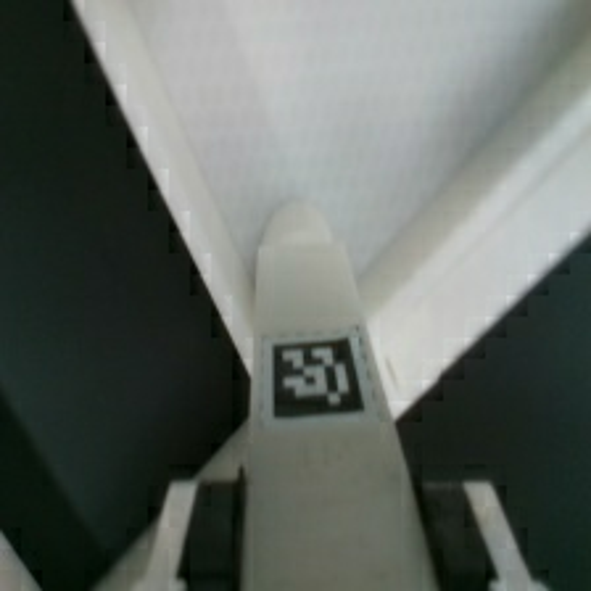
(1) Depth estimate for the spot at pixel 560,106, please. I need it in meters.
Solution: roughly 0.157 meters
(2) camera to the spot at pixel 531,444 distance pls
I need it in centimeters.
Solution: roughly 21.4 centimeters
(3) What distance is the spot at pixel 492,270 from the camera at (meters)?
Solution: roughly 0.160 meters
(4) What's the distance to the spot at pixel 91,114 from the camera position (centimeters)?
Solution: roughly 16.7 centimeters
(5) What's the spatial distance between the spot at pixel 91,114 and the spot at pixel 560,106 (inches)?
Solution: roughly 7.2 inches
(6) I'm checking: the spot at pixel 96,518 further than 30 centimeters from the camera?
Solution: no
